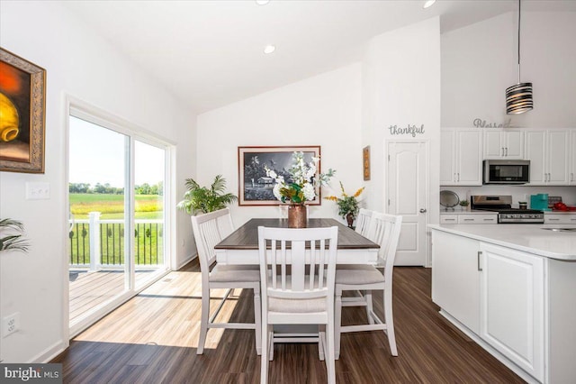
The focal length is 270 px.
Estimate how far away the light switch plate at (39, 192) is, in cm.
187.9
